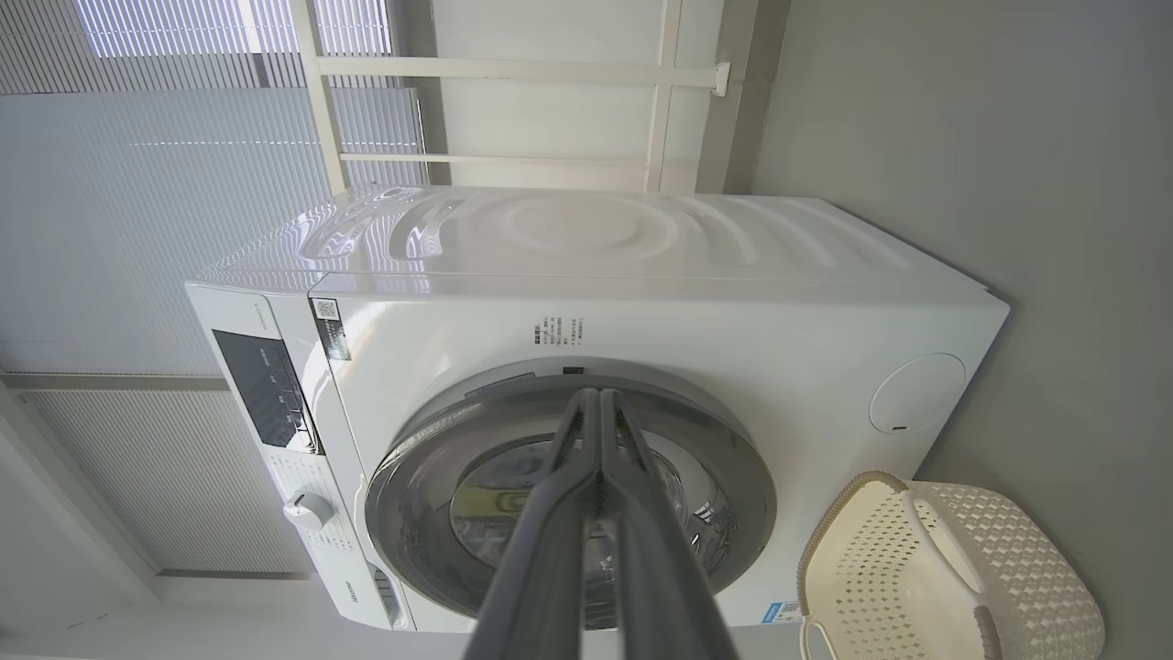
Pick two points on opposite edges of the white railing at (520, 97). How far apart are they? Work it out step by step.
Real span ≈ 77.9 cm
Endpoints: (310, 97), (670, 97)
Apparent span = 670 − 310 = 360 px
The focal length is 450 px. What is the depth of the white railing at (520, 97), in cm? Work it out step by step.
Depth = focal length × real span / apparent span = 450 × 77.9 / 360 = 97.4 cm
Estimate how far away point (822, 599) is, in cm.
55.6
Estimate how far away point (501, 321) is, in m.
0.39
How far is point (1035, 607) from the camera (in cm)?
31.2
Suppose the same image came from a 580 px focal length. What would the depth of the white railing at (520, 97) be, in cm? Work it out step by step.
Depth = focal length × real span / apparent span = 580 × 77.9 / 360 = 125.5 cm
